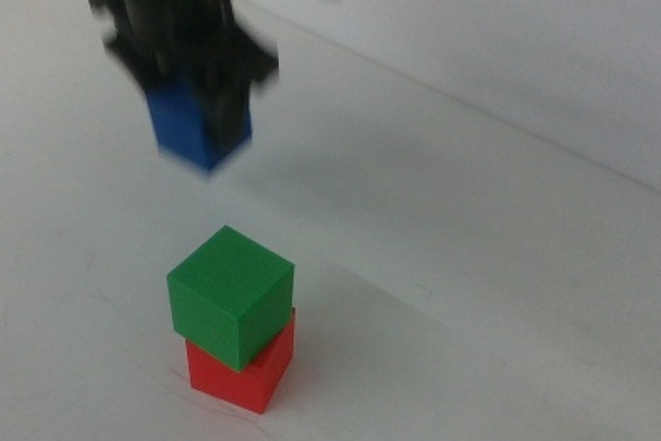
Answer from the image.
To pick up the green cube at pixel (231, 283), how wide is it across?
Approximately 6.9 cm.
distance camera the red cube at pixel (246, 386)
Close to 45.9 cm.
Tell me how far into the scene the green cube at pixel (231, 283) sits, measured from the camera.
Its depth is about 41.2 cm.
